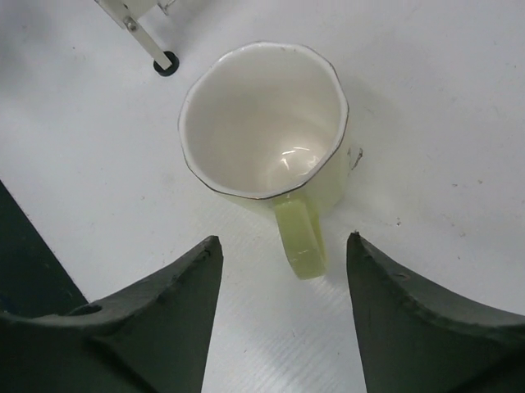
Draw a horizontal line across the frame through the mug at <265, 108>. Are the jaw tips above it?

Nope.

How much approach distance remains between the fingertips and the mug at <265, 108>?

Around 10.2 cm.

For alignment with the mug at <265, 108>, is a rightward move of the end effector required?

Nope.

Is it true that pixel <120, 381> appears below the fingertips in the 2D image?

Yep.

